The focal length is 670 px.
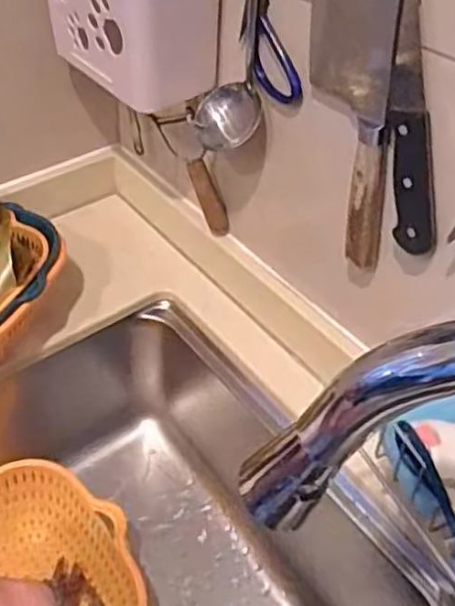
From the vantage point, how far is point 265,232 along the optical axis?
2.839 feet

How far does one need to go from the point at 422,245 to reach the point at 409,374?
245mm

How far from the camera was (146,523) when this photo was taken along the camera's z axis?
808 millimetres

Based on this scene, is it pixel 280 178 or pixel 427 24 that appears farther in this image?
pixel 280 178

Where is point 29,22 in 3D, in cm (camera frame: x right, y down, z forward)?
(-21.4, -30.3, 66.6)

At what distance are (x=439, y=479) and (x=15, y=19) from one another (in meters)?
0.575

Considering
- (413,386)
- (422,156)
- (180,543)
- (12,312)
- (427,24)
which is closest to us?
(413,386)

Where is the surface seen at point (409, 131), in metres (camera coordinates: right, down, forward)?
(0.129, -0.124, 0.475)

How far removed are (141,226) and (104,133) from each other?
130mm

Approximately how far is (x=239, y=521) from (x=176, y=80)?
490mm

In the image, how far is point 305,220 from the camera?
849mm

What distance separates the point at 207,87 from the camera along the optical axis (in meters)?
0.612

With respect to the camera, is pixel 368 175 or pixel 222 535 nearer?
pixel 368 175

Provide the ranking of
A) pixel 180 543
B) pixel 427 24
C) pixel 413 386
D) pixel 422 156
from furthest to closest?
pixel 180 543
pixel 422 156
pixel 427 24
pixel 413 386

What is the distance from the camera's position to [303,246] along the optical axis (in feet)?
2.818

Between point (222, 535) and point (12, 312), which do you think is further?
point (222, 535)

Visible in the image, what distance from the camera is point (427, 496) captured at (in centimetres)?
48.7

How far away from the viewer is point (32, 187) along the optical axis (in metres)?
0.831

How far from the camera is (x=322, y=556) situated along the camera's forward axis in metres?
0.750

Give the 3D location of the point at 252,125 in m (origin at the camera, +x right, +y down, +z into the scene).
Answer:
(0.023, -0.164, 0.600)

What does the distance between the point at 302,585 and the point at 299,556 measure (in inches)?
1.12

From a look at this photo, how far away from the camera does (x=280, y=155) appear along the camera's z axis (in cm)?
82.8

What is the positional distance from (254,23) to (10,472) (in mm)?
526
